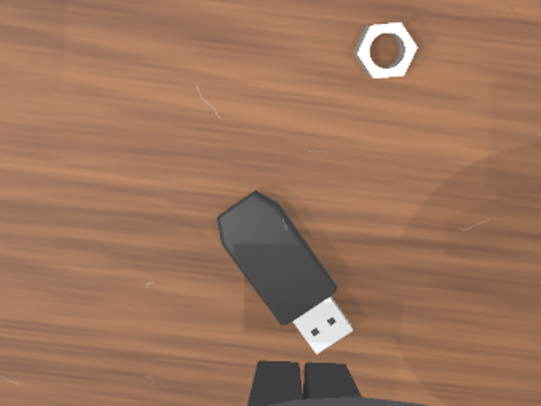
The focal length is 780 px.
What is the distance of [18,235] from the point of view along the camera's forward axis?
20.7 cm

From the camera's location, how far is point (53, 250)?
8.19 inches

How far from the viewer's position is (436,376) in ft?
0.72

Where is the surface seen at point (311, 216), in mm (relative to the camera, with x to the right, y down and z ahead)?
(11, 4, 209)

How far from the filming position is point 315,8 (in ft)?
0.65

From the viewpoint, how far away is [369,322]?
0.21 meters

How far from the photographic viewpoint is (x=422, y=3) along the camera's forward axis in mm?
198

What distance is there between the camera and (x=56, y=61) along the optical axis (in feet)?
0.65

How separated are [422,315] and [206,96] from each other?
0.08m

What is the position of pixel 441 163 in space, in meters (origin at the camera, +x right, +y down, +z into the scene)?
(0.045, -0.010, 0.207)

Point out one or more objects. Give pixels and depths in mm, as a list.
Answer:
- nut (404,50): 194 mm
- USB stick (283,269): 204 mm

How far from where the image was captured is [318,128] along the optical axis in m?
0.20
